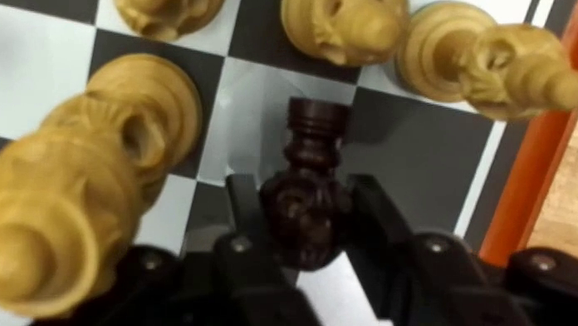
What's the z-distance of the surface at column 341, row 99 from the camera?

about 7.3 inches

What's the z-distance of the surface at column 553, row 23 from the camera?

about 7.3 inches

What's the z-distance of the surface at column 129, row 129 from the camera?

about 4.9 inches

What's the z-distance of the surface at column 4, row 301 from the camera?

about 3.3 inches

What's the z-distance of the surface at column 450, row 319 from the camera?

about 4.0 inches

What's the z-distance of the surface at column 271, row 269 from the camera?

about 4.6 inches

